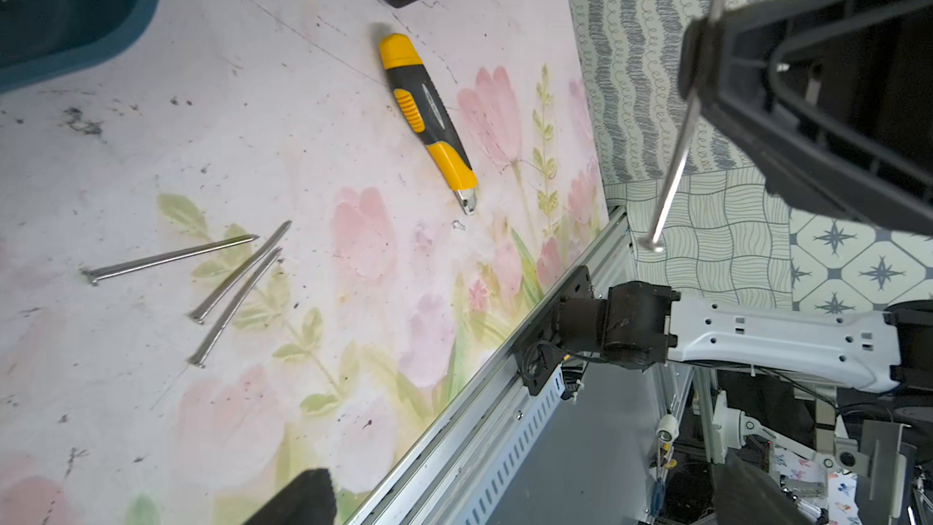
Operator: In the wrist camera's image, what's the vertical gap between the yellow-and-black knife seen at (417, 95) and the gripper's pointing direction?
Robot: You need 5.0 centimeters up.
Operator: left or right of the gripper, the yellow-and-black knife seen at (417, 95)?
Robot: Left, as far as I can tell.
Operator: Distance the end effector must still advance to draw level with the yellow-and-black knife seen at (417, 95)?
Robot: Roughly 28.7 centimeters.
